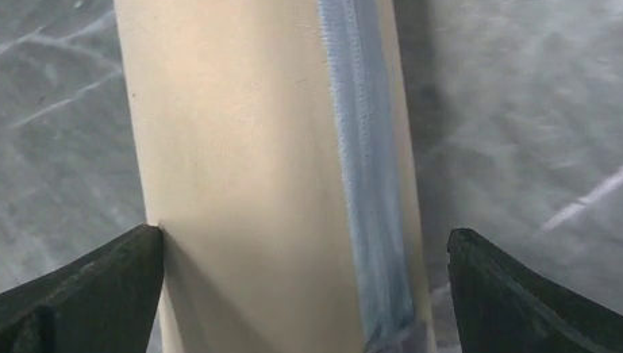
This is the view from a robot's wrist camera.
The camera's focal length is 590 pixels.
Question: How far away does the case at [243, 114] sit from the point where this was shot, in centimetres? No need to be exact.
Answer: 13 centimetres

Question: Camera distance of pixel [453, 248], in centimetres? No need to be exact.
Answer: 14 centimetres

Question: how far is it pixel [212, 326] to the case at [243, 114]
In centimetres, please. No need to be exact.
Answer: 5 centimetres

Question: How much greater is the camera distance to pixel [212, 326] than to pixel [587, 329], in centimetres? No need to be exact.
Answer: 6 centimetres

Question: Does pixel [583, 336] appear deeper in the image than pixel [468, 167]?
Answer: no

